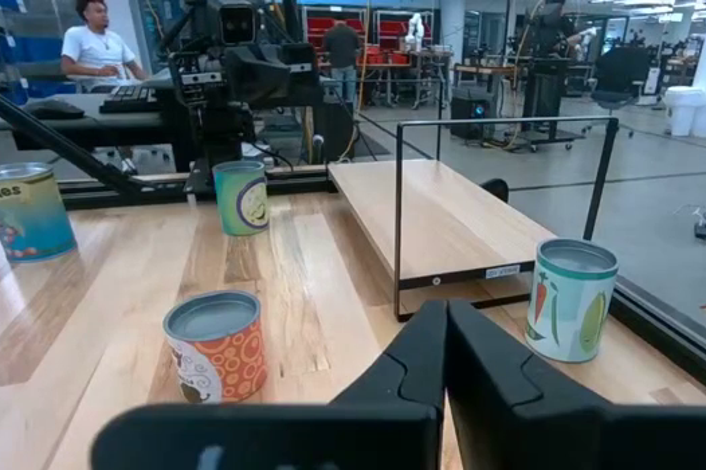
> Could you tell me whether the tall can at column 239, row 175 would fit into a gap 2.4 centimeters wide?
No
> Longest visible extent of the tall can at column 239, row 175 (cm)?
About 9.8 centimeters
